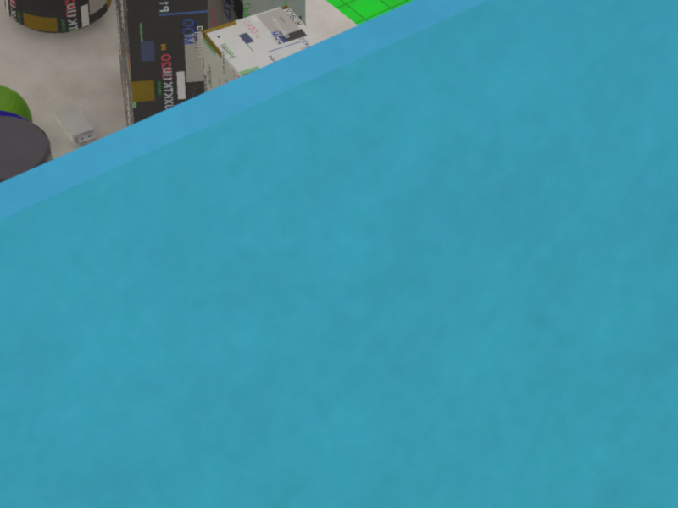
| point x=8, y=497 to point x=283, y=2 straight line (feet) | 3 |
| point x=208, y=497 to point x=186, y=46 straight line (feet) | 2 |
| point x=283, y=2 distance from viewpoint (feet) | 7 |
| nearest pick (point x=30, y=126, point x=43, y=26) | point x=30, y=126 |
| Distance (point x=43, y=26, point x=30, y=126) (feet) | 2 |
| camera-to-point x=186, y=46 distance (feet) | 6 |
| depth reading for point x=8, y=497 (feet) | 4 |
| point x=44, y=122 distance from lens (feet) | 7 |
